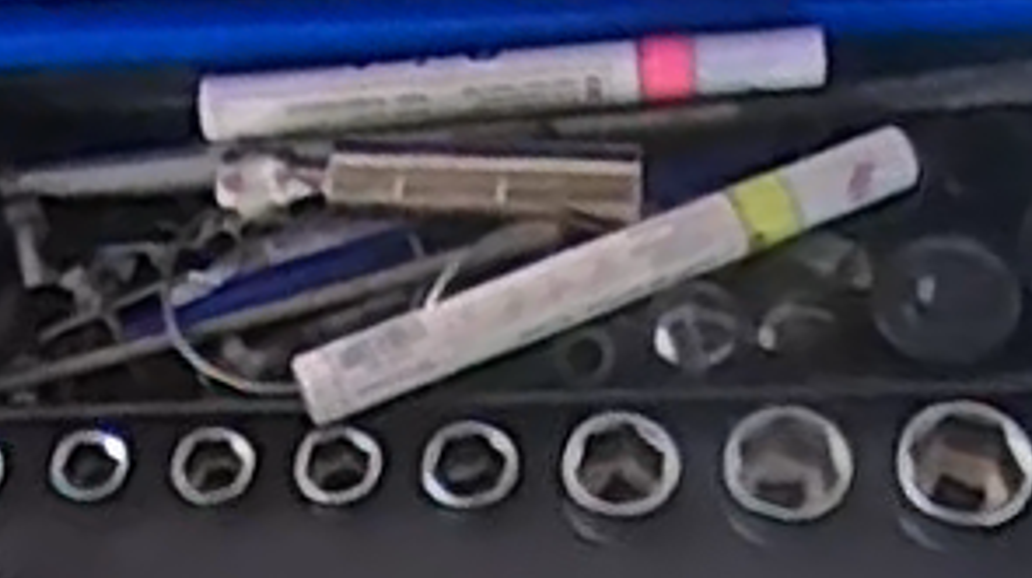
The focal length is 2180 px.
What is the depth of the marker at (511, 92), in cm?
49.6
